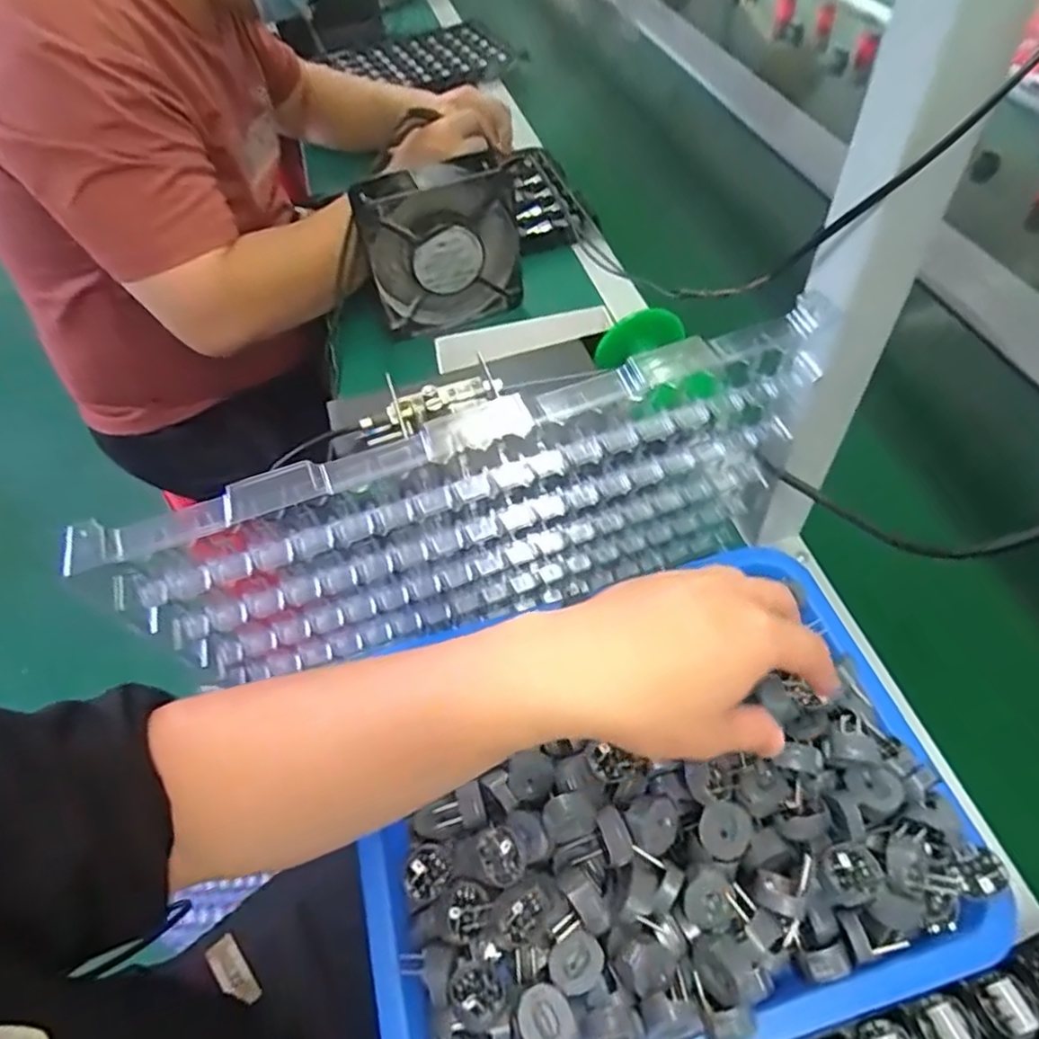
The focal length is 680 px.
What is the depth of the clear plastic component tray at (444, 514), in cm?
38.9
